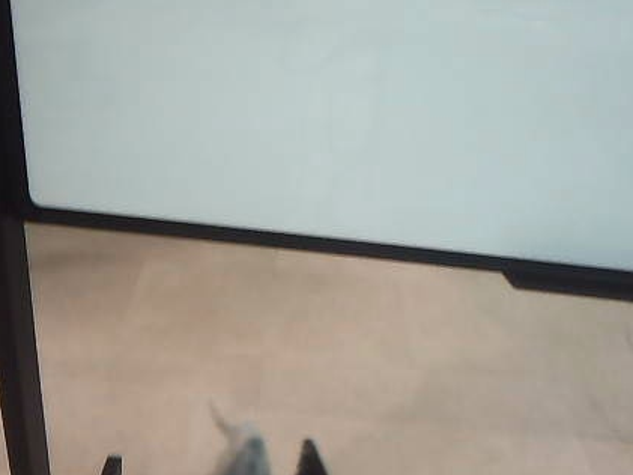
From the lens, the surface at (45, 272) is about 1.56m away.
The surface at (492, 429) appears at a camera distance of 1.30m.
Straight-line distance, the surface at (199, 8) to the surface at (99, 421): 0.97m.
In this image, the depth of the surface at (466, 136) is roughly 0.49m.
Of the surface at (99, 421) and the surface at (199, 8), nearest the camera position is the surface at (199, 8).
